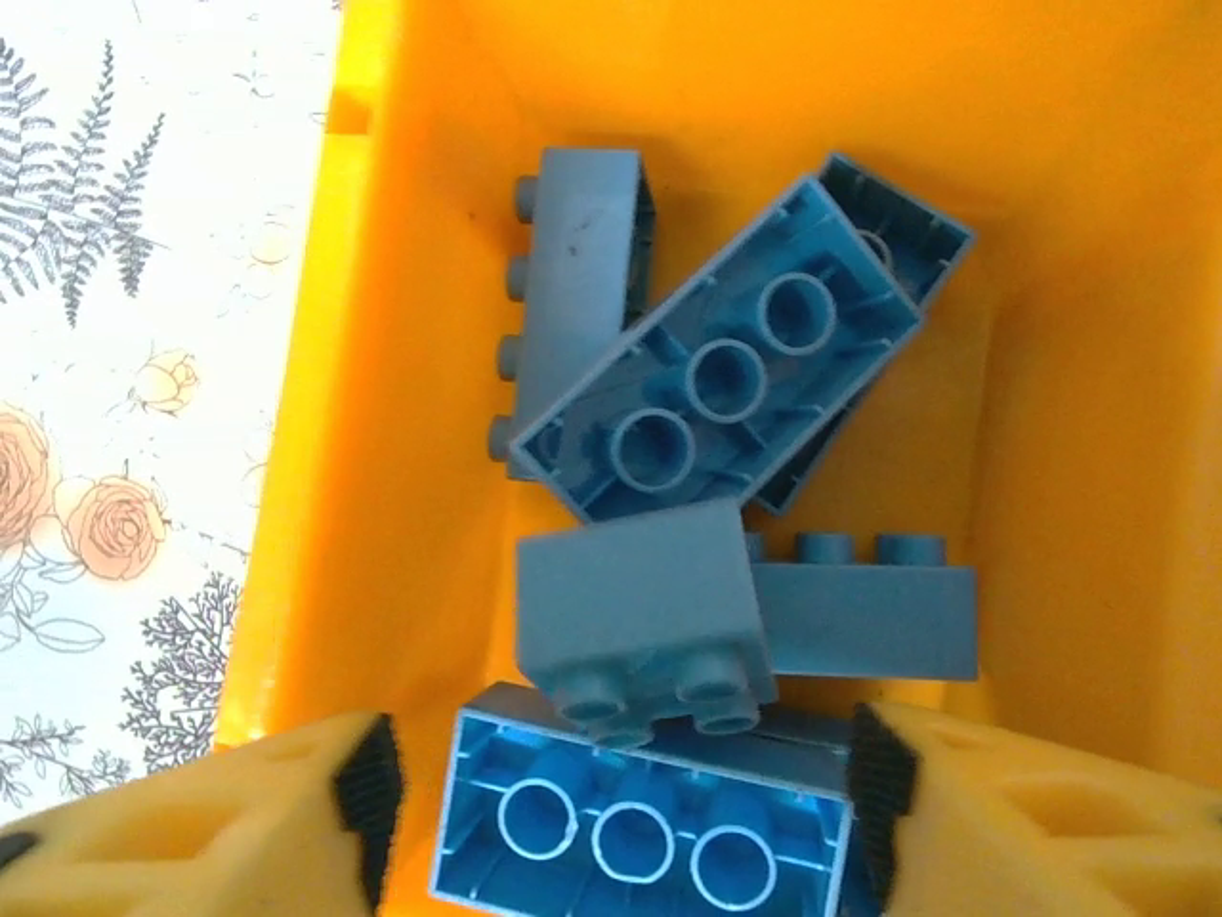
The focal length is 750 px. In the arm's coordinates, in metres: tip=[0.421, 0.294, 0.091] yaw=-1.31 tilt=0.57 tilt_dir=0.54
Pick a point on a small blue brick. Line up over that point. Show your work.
Small blue brick: at (638, 612)
Where the gripper would land: (637, 722)
Offset right in the image ≈ 0.001 m
Offset up in the image ≈ 0.015 m
Image right, in the arm's axes = (cos(yaw), sin(yaw)) = (cos(-1.31), sin(-1.31)) = (0.258, -0.966)
Image up, in the arm's axes = (-sin(yaw), cos(yaw)) = (0.966, 0.258)
Move = offset right · image right + offset up · image up = 0.001 · (0.258, -0.966) + 0.015 · (0.966, 0.258) = (0.015, 0.003) m
New position = tip + move = (0.421, 0.294) + (0.015, 0.003) = (0.436, 0.297) m
Length of the move = √(0.015² + 0.003²) = 0.015 m
Lined up already (within 0.02 m)? 0.015 < 0.02, so yes
